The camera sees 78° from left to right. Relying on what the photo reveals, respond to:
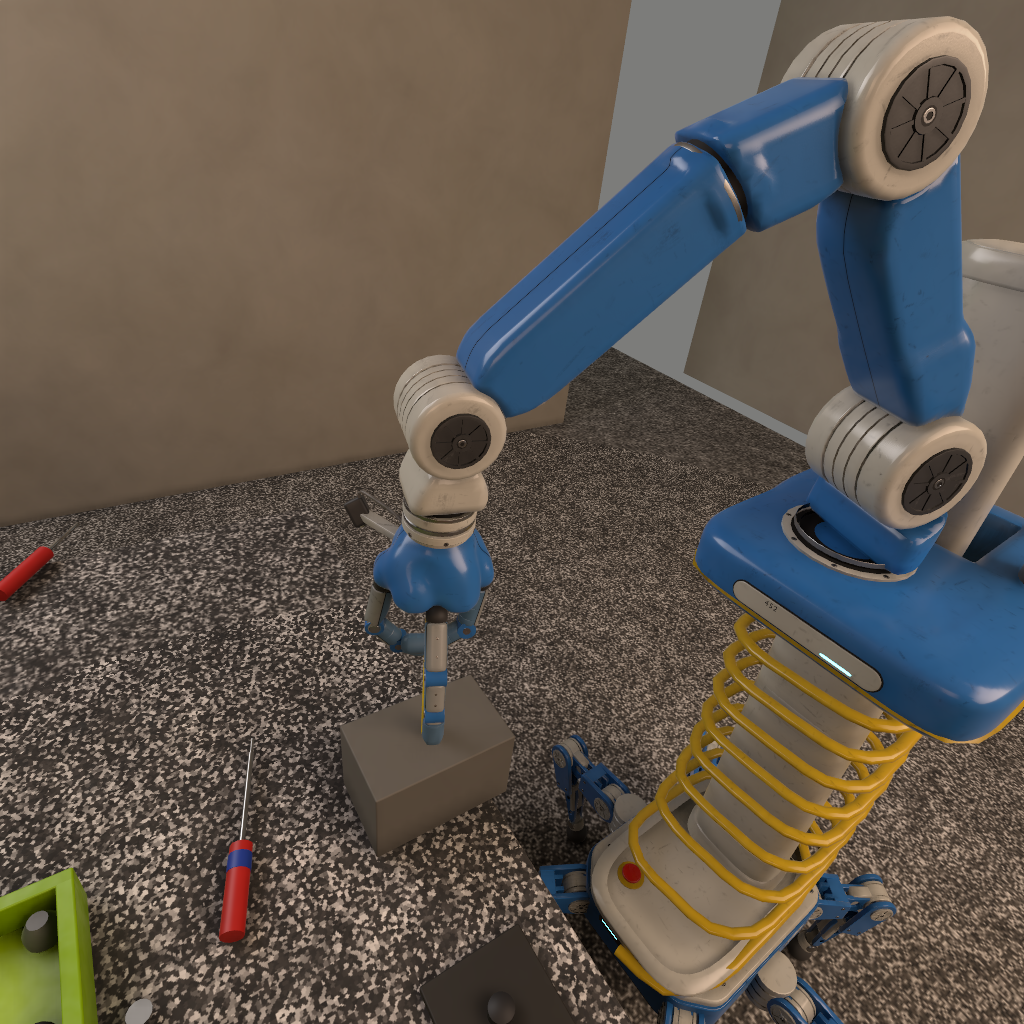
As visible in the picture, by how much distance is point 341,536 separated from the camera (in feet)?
7.58

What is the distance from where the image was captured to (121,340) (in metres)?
2.06

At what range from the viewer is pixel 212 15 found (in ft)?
5.83

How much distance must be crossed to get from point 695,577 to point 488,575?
75.64 inches

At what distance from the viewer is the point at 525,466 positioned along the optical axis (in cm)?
289.9

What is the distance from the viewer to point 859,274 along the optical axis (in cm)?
47.7

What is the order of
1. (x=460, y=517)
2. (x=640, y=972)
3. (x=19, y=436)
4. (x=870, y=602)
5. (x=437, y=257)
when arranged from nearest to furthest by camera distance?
(x=460, y=517)
(x=870, y=602)
(x=640, y=972)
(x=19, y=436)
(x=437, y=257)

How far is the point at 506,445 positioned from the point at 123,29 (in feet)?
6.41

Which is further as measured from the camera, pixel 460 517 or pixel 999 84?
pixel 999 84

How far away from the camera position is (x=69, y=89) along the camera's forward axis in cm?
169.9

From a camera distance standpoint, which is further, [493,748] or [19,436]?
[19,436]

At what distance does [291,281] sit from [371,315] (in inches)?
12.92

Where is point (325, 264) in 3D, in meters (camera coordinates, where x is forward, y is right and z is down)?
(2.284, -0.672, -0.892)

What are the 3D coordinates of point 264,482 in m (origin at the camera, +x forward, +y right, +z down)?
(2.559, -1.000, -0.119)

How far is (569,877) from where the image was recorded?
3.709 feet

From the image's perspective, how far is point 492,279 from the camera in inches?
105.52

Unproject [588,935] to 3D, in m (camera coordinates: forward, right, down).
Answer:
(1.281, 0.155, 0.857)

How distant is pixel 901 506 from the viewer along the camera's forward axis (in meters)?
0.58

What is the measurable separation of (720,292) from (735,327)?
237 mm

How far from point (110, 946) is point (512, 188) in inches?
102.26

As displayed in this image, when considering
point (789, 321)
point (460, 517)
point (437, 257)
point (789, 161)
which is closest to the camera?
point (789, 161)

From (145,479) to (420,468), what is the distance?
225.9 centimetres

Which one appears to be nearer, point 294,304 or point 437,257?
point 294,304
